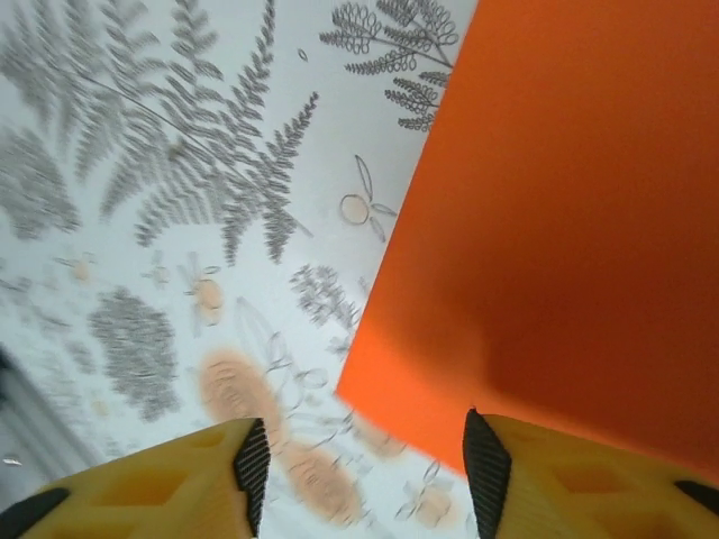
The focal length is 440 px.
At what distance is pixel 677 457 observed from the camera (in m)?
0.09

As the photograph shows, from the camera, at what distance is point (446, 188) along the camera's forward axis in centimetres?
10.0

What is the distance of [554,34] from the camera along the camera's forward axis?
0.08 meters

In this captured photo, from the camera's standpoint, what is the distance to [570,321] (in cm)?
9.4

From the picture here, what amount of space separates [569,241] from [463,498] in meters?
0.08

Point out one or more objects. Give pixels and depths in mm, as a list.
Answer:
- worktop [135, 281]: 171 mm

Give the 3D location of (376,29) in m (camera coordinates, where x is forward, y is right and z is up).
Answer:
(0.100, 0.003, 0.055)

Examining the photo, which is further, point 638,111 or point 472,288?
point 472,288

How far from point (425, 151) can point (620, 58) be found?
0.134ft

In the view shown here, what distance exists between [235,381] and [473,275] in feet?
0.32

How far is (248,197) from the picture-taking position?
0.13 m

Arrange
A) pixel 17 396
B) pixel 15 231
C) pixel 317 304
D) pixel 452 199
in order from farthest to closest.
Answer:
pixel 17 396, pixel 15 231, pixel 317 304, pixel 452 199

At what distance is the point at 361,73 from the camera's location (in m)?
0.10

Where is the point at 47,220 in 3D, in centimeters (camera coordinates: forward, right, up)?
(19.2, -13.9, 2.1)

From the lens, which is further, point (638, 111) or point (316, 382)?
point (316, 382)

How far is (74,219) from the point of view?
0.594 feet

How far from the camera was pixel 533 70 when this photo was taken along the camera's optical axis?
3.36 inches

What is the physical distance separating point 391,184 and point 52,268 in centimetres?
17.8
